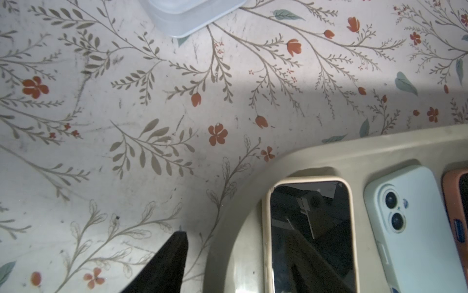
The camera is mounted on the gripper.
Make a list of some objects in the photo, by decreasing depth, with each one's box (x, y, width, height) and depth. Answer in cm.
1. smartphone with black screen: [263, 177, 93, 116]; 12.5 cm
2. white plastic container: [140, 0, 106, 38]; 11.3 cm

